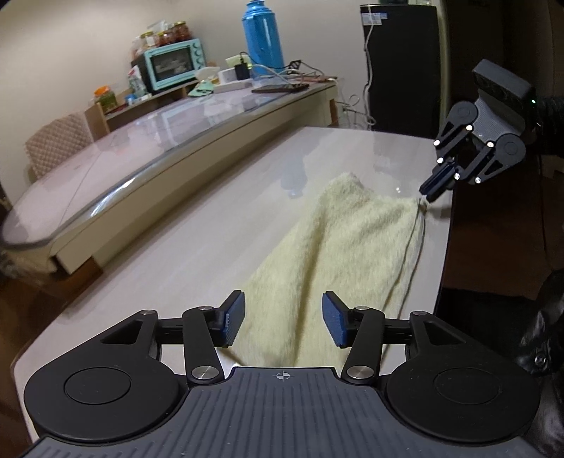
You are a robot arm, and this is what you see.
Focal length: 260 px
Checking the towel near (338, 253) against the surface at (283, 326), the one with less depth is the surface at (283, 326).
In the comparison between the surface at (355, 158) and the table near (197, 246), the closer to the camera is the table near (197, 246).
The real-world distance between the surface at (252, 121) and the surface at (423, 329) is approximately 54.1 centimeters.
In the real scene, the towel near (338, 253) and the table near (197, 246) are separated by 18.1 centimeters, point to point.
The surface at (434, 251) is at a depth of 25.7 centimeters.
